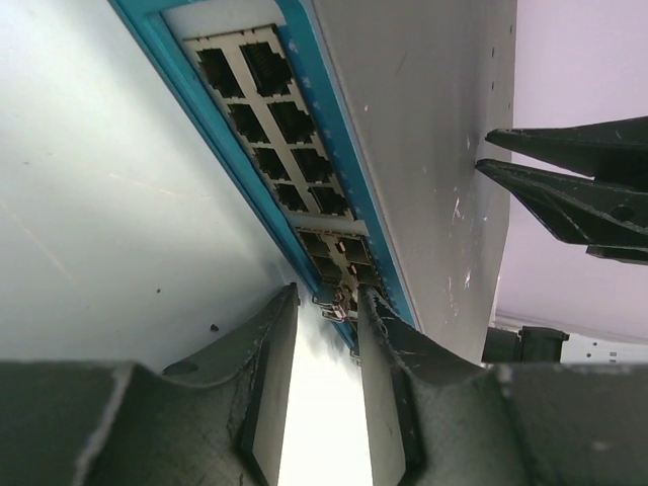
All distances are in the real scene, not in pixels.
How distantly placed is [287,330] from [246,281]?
0.024 meters

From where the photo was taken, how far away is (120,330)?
0.093 meters

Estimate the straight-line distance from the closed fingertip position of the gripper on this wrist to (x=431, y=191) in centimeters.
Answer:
5.9

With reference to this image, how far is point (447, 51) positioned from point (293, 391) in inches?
5.95

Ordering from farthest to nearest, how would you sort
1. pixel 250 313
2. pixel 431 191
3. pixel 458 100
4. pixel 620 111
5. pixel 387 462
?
pixel 620 111, pixel 458 100, pixel 431 191, pixel 250 313, pixel 387 462

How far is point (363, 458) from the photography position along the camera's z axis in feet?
0.860

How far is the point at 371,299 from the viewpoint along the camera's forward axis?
0.126 metres

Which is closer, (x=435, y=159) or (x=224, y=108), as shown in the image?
(x=224, y=108)

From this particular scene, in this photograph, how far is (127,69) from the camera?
87mm

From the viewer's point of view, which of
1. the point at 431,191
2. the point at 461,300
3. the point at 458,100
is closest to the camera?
the point at 431,191

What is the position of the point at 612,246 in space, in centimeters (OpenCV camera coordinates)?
(15.5, 0.0, 21.3)

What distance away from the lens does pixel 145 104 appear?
92 millimetres

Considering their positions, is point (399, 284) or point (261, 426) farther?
point (399, 284)

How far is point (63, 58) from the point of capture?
0.075 m

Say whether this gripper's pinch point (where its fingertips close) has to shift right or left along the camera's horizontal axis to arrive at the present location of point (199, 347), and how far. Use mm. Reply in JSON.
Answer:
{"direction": "left", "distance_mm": 36}

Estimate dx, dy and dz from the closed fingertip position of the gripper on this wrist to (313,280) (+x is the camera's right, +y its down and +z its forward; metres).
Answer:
(-0.004, -0.004, 0.010)

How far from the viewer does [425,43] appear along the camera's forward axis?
0.129m

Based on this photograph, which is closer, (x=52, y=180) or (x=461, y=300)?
(x=52, y=180)

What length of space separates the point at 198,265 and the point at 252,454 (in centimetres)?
5.9

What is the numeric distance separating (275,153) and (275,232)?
3.4cm

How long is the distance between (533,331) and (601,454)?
0.683m

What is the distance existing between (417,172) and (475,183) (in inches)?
4.84

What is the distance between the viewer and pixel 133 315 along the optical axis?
9.5 cm

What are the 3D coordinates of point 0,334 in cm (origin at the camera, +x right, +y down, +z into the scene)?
(-6.0, 1.6, 7.2)

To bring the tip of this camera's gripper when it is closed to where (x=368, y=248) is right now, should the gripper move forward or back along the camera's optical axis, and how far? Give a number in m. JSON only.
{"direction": "back", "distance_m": 0.019}

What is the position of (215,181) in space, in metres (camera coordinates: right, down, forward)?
(-0.032, -0.019, 0.114)

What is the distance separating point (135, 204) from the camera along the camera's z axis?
9.2cm
